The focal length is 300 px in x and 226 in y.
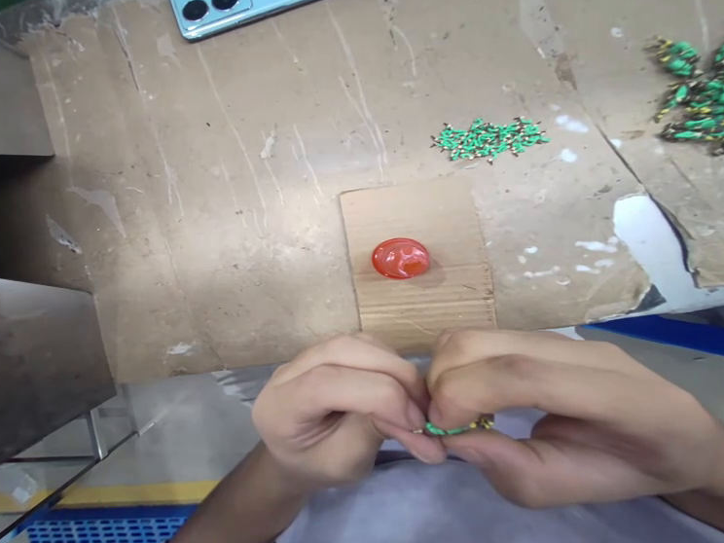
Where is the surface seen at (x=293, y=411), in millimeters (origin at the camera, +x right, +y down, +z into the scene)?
(-27, 72, 120)

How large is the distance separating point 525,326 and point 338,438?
0.160 meters

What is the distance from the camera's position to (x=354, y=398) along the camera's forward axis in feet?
0.365

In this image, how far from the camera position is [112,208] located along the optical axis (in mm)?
219

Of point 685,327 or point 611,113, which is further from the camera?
point 685,327

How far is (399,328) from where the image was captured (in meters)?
0.229

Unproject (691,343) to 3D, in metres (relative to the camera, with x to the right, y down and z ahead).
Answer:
(0.749, 0.214, 0.867)

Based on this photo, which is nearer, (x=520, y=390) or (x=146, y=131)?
(x=520, y=390)

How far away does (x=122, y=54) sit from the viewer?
0.651 ft

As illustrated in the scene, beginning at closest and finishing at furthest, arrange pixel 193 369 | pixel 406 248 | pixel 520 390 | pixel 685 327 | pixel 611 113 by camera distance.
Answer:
pixel 520 390 < pixel 406 248 < pixel 611 113 < pixel 193 369 < pixel 685 327

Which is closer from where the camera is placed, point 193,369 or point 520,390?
point 520,390

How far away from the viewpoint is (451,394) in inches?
4.45

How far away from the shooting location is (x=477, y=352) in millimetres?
124

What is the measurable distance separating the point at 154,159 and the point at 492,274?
280 mm

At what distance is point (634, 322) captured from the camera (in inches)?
34.10

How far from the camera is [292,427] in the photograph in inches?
4.92

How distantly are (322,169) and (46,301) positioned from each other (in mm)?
248

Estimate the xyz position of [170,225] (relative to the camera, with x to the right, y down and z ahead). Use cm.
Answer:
(-15.5, -4.9, 22.1)

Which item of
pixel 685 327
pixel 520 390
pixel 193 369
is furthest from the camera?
pixel 685 327

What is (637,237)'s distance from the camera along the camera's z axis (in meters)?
0.227

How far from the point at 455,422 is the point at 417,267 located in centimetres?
10.4

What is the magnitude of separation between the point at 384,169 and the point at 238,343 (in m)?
0.207

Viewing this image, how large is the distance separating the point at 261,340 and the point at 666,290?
27.4 centimetres
